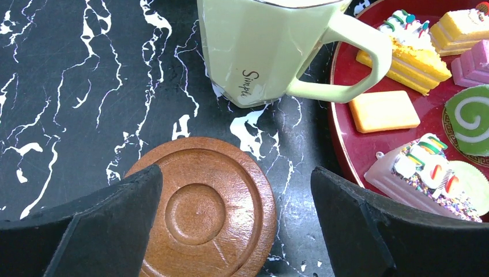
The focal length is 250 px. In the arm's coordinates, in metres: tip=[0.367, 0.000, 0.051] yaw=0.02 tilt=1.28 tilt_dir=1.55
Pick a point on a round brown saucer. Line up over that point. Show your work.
Round brown saucer: pixel (208, 214)
Where the gripper would land: (231, 182)
Offset right in the picture ≈ -0.015 m
Offset up in the picture ≈ -0.022 m
Picture right, in the arm's axes = (cos(yaw), sin(yaw)) = (cos(0.02), sin(0.02)) = (1.000, 0.020)
Picture up, in the arm's axes = (-sin(yaw), cos(yaw)) = (-0.020, 1.000)
Move = offset right · picture right + offset up · picture up = -0.015 · (1.000, 0.020) + (-0.022) · (-0.020, 1.000) = (-0.015, -0.022) m
New position = tip + move = (0.367, 0.000) + (-0.015, -0.022) = (0.352, -0.022) m
Distance to move = √((-0.015)² + (-0.022)²) = 0.027 m
Already lined up (within 0.02 m)? 0.027 ≥ 0.02, so no
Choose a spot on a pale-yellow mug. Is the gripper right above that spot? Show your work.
Pale-yellow mug: pixel (259, 47)
Where the gripper would land: (231, 182)
Offset right in the picture ≈ 0.007 m
Offset up in the picture ≈ 0.052 m
Picture right, in the arm's axes = (cos(yaw), sin(yaw)) = (cos(0.02), sin(0.02)) = (1.000, 0.020)
Picture up, in the arm's axes = (-sin(yaw), cos(yaw)) = (-0.020, 1.000)
Move = offset right · picture right + offset up · picture up = 0.007 · (1.000, 0.020) + 0.052 · (-0.020, 1.000) = (0.006, 0.052) m
New position = tip + move = (0.367, 0.000) + (0.006, 0.052) = (0.373, 0.052) m
Distance to move = √(0.006² + 0.052²) = 0.052 m
Lined up (within 0.02 m)? 0.052 ≥ 0.02, so no
